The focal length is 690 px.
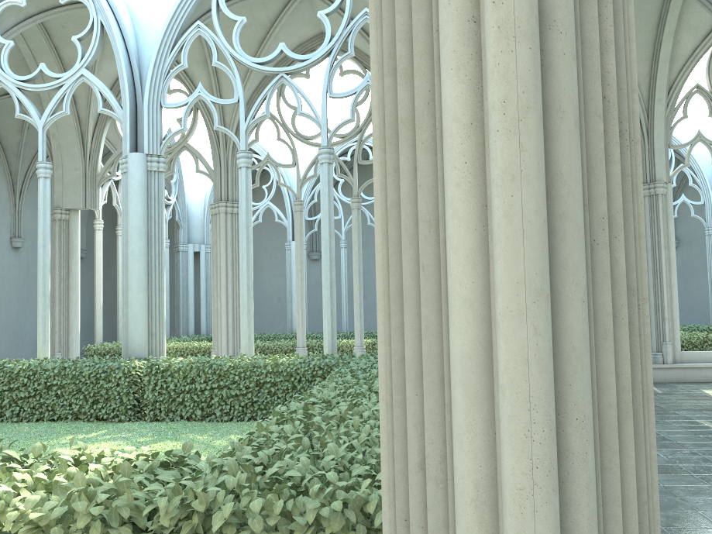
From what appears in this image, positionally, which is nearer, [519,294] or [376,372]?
[519,294]

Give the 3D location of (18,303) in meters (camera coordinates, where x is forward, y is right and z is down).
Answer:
(20.87, -10.35, 1.12)

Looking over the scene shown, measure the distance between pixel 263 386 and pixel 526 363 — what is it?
26.8ft

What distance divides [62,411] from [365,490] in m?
8.39

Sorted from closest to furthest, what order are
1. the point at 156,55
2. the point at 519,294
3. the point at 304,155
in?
the point at 519,294, the point at 156,55, the point at 304,155

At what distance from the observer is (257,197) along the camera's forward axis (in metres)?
28.4

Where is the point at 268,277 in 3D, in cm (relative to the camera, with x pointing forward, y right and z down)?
(2810, -359, 41)

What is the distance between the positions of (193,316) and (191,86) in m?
10.4

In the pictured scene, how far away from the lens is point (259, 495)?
2559 mm

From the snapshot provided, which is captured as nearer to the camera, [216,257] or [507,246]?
[507,246]

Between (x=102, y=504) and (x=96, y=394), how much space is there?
7780 mm

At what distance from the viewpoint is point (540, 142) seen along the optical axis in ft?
5.14

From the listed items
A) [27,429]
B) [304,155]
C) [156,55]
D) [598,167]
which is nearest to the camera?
[598,167]

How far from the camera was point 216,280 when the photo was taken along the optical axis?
15238 mm

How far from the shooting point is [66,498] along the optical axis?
2.44m

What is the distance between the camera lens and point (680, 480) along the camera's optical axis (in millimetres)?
5991

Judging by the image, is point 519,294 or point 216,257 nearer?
point 519,294

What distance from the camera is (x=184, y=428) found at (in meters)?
8.84

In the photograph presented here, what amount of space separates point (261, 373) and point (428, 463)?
26.5 feet

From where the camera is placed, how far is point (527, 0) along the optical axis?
5.18 feet

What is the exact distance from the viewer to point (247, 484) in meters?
2.33

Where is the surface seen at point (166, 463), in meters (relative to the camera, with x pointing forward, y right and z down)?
(2.92, -0.81, 0.84)

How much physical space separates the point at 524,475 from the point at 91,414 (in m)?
9.30
